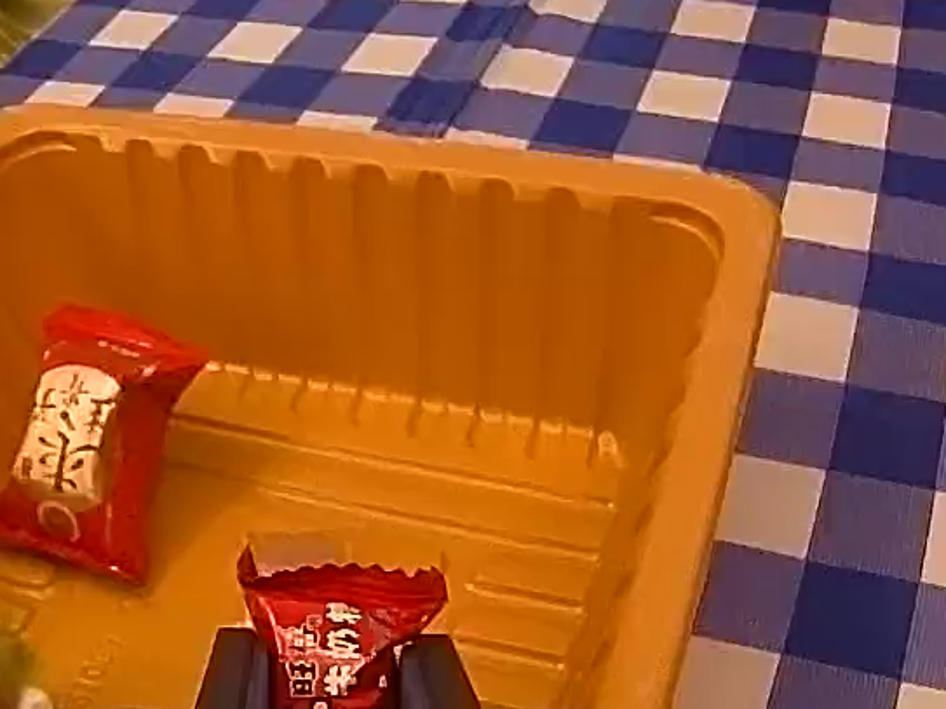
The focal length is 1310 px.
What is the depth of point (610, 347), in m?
0.31
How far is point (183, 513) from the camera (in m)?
0.33
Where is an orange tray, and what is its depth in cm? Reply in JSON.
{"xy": [485, 363], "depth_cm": 33.0}
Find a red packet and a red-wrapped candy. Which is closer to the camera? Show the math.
Red packet: at (330, 622), depth ≈ 14.2 cm
Red-wrapped candy: at (87, 465), depth ≈ 30.8 cm
Comparison: 14.2 < 30.8
Closer to the camera: red packet
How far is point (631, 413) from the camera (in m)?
0.32
